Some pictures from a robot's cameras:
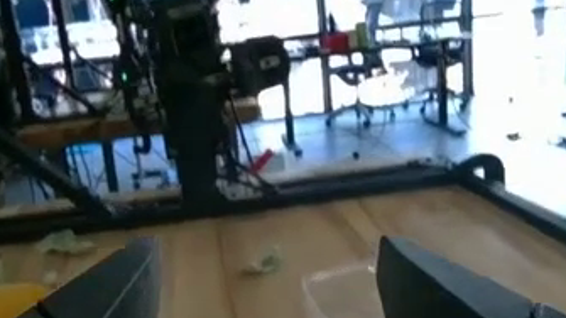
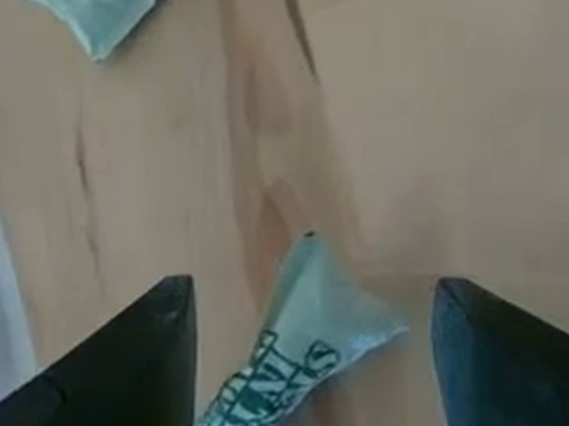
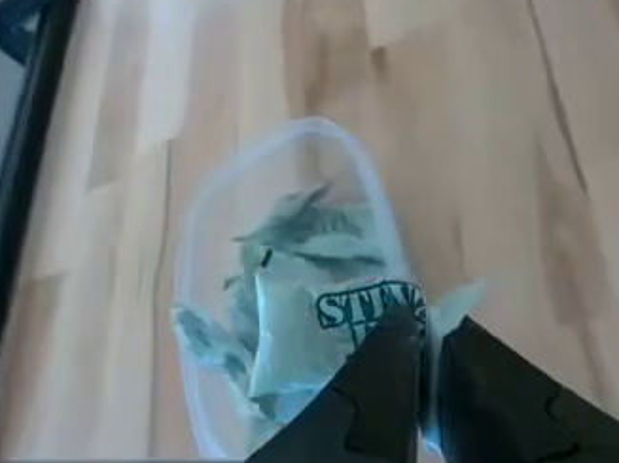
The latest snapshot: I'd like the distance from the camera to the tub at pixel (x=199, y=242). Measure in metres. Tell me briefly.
Close to 0.35 m.

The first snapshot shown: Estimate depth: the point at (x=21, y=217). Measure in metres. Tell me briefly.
Depth: 0.76 m.

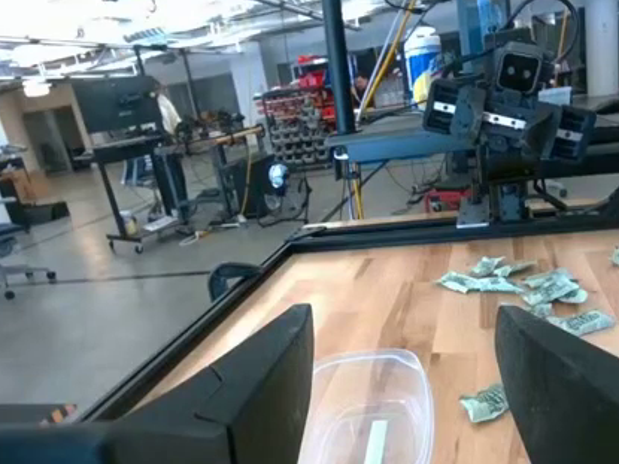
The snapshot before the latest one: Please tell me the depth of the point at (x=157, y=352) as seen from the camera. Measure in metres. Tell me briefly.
Depth: 0.33 m.

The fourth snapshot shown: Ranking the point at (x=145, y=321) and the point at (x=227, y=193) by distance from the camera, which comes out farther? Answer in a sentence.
That would be the point at (x=227, y=193).

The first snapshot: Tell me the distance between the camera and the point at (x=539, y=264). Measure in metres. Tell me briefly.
Somewhere near 0.55 m.

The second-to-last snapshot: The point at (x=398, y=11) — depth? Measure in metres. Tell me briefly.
0.33 m or so.

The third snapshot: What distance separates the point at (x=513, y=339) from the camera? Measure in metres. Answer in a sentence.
The depth is 0.23 m.

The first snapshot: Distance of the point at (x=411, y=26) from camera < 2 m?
No

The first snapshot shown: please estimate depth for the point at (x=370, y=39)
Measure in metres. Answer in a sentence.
Its depth is about 4.76 m.

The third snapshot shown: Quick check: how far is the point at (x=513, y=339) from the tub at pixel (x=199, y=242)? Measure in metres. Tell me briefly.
Roughly 0.18 m in a straight line.

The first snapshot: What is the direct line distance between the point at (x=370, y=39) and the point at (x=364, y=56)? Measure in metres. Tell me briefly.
Roughly 0.18 m.

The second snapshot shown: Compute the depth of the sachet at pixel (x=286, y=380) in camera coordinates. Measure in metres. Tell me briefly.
0.13 m or so.

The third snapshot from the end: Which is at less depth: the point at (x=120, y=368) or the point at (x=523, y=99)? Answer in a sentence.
The point at (x=120, y=368) is nearer the lens.

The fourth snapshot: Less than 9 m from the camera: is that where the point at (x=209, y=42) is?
Yes

